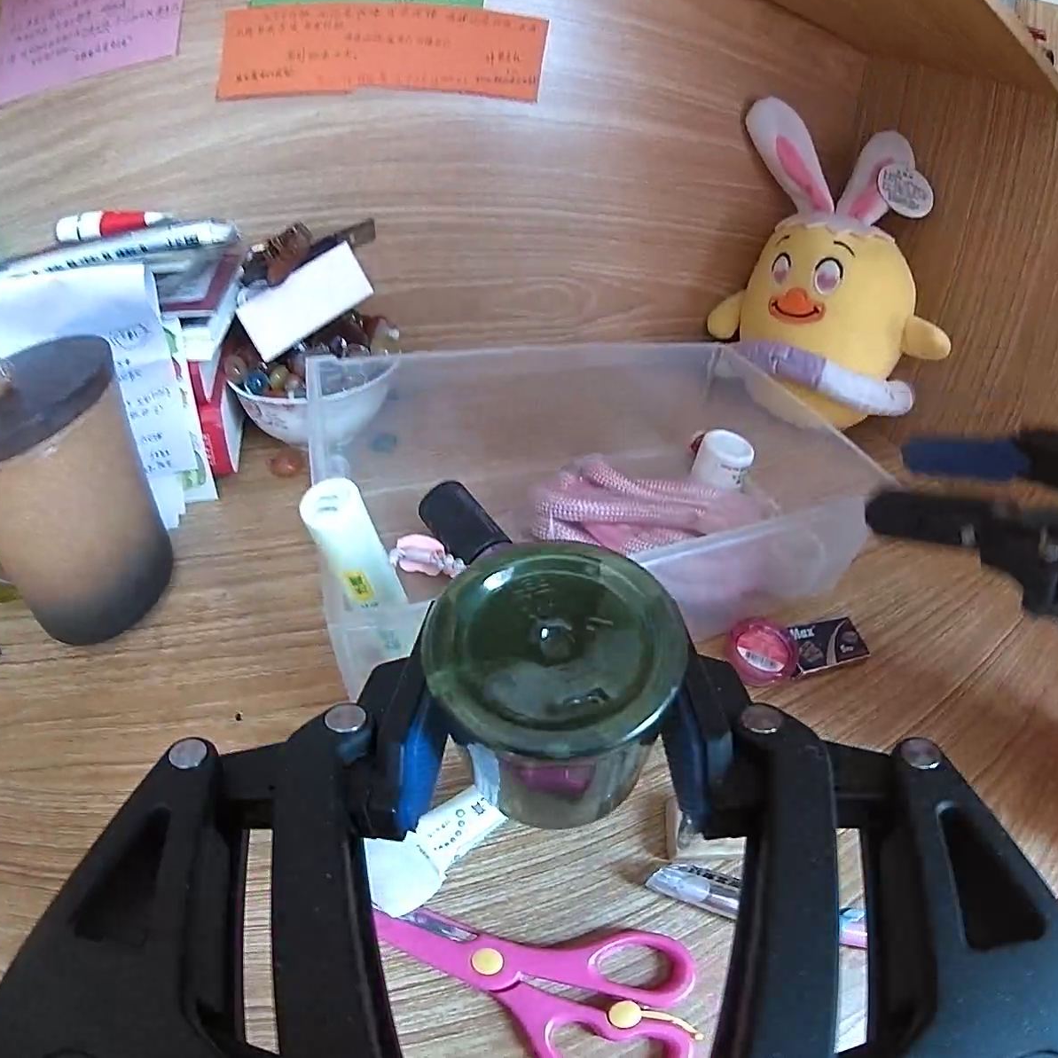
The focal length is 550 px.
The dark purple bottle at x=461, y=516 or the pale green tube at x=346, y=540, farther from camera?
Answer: dark purple bottle
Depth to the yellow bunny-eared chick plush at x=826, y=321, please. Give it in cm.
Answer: 35.1
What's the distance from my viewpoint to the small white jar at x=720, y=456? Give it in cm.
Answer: 27.2
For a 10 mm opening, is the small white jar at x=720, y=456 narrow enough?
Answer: No.
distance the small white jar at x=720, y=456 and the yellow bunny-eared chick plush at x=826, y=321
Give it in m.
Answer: 0.172
